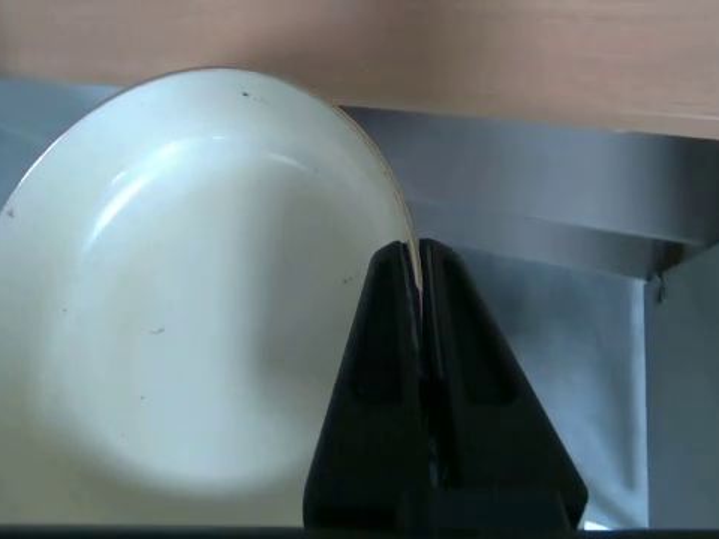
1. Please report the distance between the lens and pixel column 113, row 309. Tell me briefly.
Estimated at 17.4 cm.
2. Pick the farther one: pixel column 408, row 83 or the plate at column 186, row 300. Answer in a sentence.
Pixel column 408, row 83 sits farther back.
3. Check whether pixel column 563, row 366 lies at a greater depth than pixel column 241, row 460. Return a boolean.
true
